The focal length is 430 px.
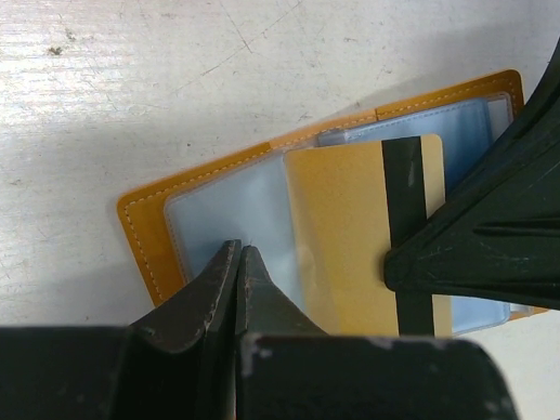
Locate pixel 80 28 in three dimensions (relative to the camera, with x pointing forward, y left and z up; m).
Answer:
(0.122, 0.059, 0.054)

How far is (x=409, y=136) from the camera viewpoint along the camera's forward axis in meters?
0.161

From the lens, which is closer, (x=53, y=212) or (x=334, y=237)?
(x=53, y=212)

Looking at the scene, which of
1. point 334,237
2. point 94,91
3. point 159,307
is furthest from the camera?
point 334,237

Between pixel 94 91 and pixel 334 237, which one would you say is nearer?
pixel 94 91

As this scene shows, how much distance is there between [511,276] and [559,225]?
0.021m

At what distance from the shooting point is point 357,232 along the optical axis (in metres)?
0.154

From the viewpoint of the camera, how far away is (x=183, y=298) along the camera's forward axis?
0.307 feet

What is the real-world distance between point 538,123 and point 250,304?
103 millimetres

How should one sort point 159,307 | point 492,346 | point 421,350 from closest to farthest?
point 421,350 → point 159,307 → point 492,346

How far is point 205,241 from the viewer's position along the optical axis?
148mm

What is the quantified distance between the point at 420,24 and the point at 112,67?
125 millimetres

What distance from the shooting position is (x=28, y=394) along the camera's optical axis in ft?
0.097

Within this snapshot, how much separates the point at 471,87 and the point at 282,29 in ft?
0.309

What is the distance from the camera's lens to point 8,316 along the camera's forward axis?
12.6 centimetres

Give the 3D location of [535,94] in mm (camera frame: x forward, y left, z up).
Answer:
(146, -85, 38)

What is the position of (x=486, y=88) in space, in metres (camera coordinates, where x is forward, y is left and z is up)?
(0.195, -0.093, 0.055)

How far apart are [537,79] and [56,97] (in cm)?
21.5

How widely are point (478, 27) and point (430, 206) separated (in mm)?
95

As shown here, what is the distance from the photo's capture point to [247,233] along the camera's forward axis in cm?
15.5

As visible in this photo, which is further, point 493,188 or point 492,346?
point 492,346

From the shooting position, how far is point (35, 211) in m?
0.125

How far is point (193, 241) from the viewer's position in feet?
0.481
